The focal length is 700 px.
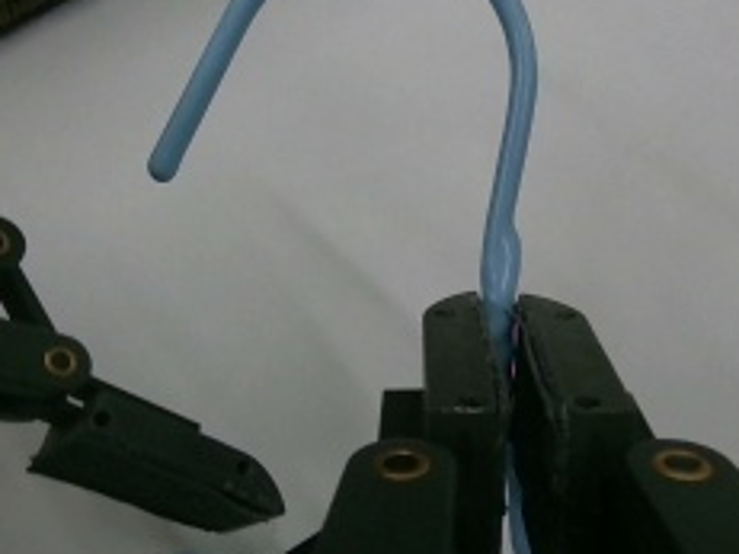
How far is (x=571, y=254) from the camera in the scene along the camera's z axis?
192 mm

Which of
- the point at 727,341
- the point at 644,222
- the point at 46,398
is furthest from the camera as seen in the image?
the point at 644,222

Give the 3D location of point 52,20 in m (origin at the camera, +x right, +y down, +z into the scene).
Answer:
(-0.113, -0.092, 0.266)

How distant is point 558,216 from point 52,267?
14.8 cm

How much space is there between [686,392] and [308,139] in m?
0.135

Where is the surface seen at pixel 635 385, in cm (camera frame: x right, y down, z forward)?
(6.8, 2.8, 17.1)

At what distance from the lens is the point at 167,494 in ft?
0.421

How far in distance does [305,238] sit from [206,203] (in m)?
0.034

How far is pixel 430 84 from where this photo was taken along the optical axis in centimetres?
22.9

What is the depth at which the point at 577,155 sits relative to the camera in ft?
0.683

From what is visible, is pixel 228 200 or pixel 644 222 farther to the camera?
pixel 228 200

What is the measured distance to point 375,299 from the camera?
19.4 cm

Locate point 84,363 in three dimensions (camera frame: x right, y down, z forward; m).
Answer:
(-0.047, 0.015, 0.121)

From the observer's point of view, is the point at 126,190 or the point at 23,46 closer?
the point at 126,190

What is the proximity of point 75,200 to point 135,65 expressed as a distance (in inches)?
2.20

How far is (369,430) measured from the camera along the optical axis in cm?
17.5

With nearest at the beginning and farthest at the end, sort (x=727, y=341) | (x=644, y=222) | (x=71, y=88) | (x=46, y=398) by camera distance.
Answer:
1. (x=46, y=398)
2. (x=727, y=341)
3. (x=644, y=222)
4. (x=71, y=88)

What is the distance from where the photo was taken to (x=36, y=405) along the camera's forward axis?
11.9 cm

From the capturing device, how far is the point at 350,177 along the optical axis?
0.215 metres

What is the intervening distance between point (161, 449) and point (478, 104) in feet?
0.488

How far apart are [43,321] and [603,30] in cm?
19.3

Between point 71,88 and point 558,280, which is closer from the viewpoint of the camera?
point 558,280

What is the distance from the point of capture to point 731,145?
7.98 inches
